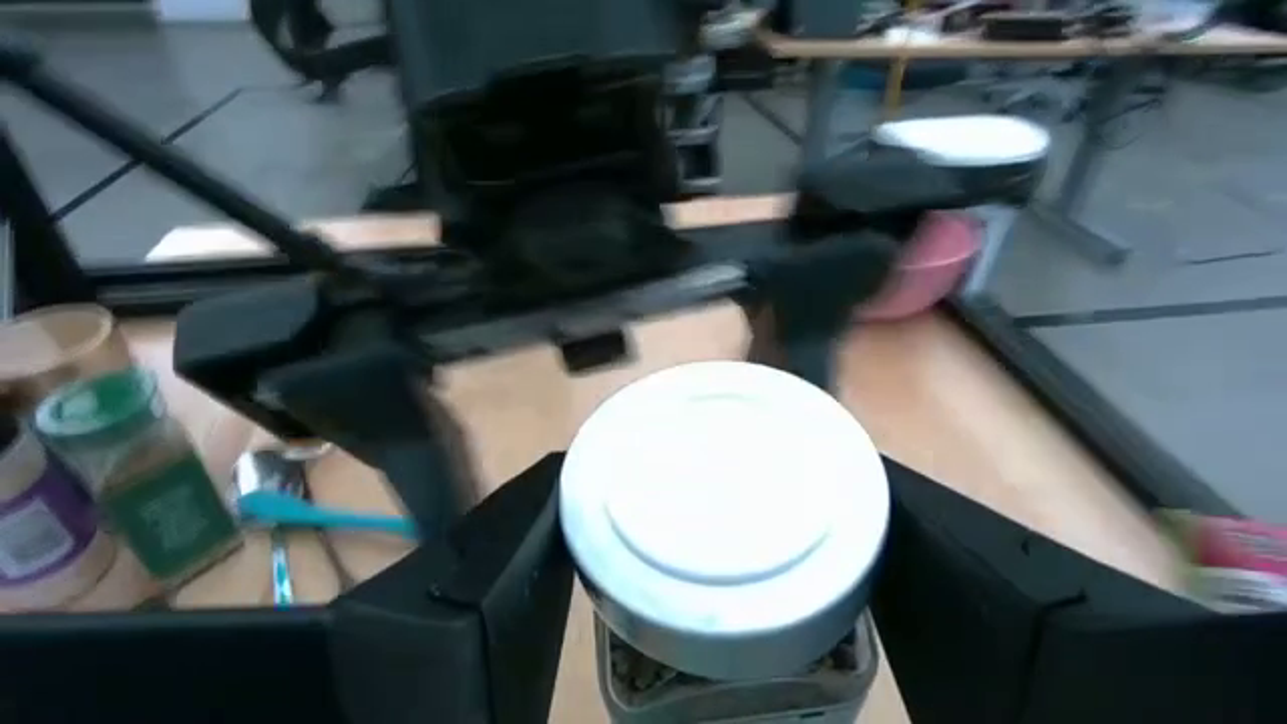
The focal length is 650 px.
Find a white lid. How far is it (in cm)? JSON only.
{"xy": [726, 489], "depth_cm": 8.4}
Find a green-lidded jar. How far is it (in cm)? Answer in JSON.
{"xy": [105, 423], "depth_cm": 27.7}
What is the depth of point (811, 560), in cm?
7.8
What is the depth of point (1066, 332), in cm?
208.9
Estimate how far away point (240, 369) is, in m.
0.142
